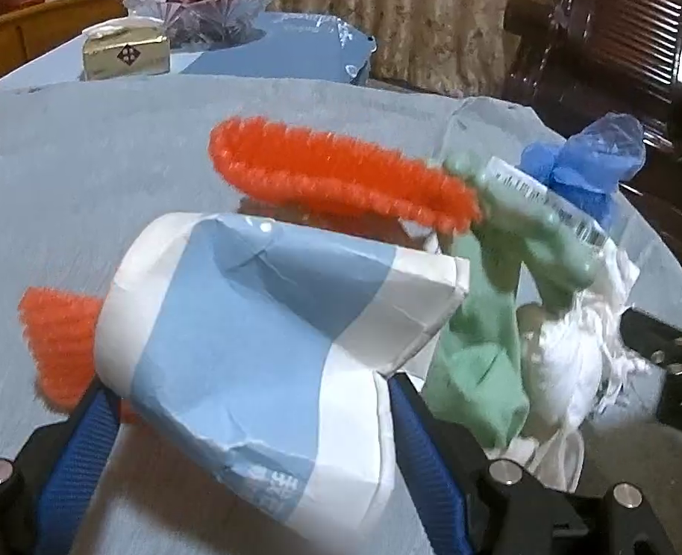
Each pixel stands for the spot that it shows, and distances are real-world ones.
The distance separating point (x=189, y=24) and point (x=262, y=527) is roughly 705 millimetres.
The distance between the camera and point (x=74, y=424) comes out to 80 millimetres.
Compared with point (x=195, y=476), point (x=625, y=100) is farther from the lens by 1260 millimetres.
Point (x=501, y=253) is at a depth of 185 millimetres.
